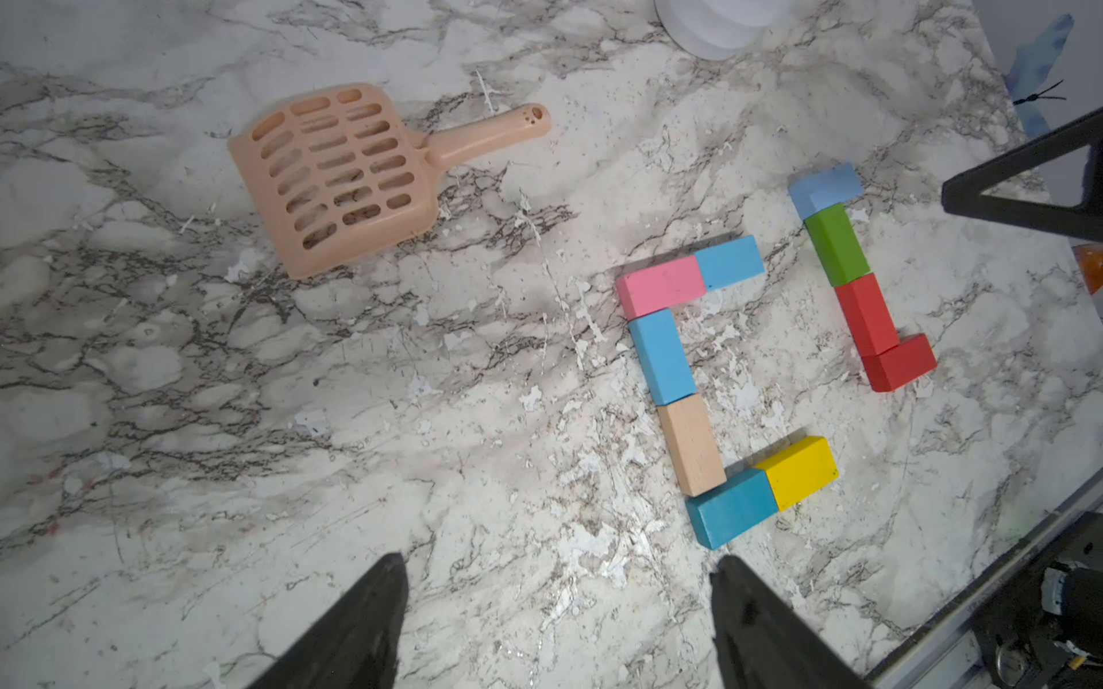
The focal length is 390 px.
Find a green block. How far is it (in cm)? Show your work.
Position in the image: (836, 245)
Opposite edges: (818, 254), (856, 237)
Apparent size = √((856 - 818)² + (254 - 237)²) = 42 px
Actual size ≈ 3.3 cm
Distance from the camera = focal length × actual size / apparent size = 390 × 3.3 / 42 = 30.6 cm
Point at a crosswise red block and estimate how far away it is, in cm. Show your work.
Position in the image: (859, 295)
Opposite edges: (854, 280), (881, 352)
Apparent size = √((881 - 854)² + (352 - 280)²) = 77 px
Actual size ≈ 6.0 cm
Distance from the camera = focal length × actual size / apparent size = 390 × 6.0 / 77 = 30.4 cm
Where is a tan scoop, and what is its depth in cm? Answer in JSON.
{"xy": [342, 175], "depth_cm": 22.0}
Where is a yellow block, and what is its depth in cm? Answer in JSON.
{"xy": [802, 469], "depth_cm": 28.4}
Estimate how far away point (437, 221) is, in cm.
25.3
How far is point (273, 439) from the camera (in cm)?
21.3
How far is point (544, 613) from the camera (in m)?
0.239
